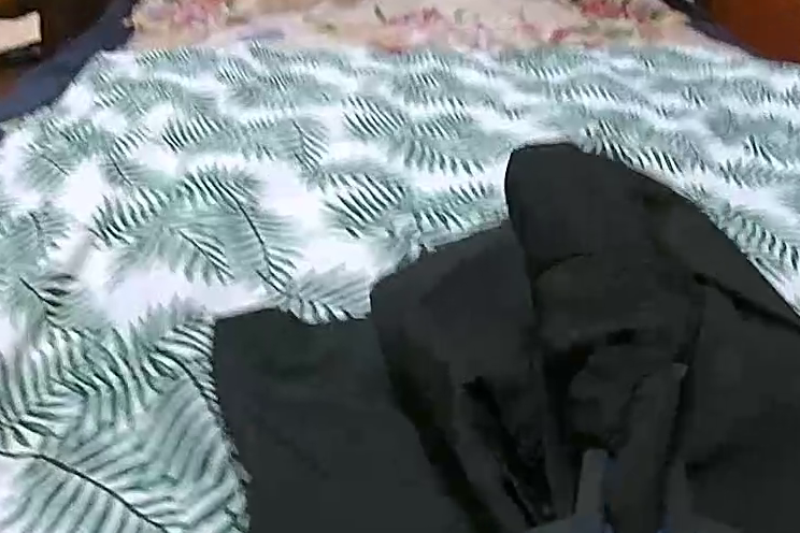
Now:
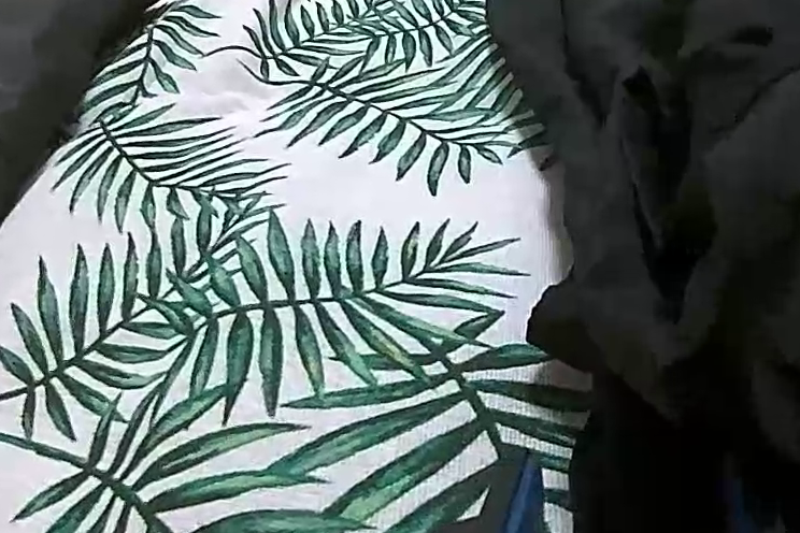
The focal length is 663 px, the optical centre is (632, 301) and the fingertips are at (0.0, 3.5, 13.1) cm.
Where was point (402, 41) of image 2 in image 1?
[108, 398]
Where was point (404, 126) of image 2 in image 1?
[112, 503]
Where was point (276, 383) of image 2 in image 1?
out of view
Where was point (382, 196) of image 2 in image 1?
out of view
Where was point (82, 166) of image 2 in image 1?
out of view
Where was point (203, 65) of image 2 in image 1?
out of view
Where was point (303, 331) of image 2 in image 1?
out of view
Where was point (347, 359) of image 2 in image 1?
out of view
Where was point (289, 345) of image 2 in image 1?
out of view
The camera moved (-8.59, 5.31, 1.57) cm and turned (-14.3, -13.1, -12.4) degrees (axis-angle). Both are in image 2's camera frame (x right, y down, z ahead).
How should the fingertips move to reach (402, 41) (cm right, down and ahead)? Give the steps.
Same point in image 1: (108, 398)
Lens distortion: too large to triangulate
Depth ≈ 28.4 cm
Right of the camera ≈ -10.9 cm
Down from the camera ≈ -12.4 cm
Offset = (right, down, depth) - fingertips = (-10.9, -12.4, 28.4) - (0.0, 3.5, 13.1) = (-10.9, -15.9, 15.3) cm
Between the fingers? no
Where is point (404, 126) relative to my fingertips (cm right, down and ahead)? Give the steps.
Same point in image 1: (112, 503)
Lens distortion: too large to triangulate
Depth ≈ 23.9 cm
Right of the camera ≈ -8.8 cm
Down from the camera ≈ -6.8 cm
Offset = (right, down, depth) - fingertips = (-8.8, -6.8, 23.9) - (0.0, 3.5, 13.1) = (-8.8, -10.3, 10.8) cm
Between the fingers? no
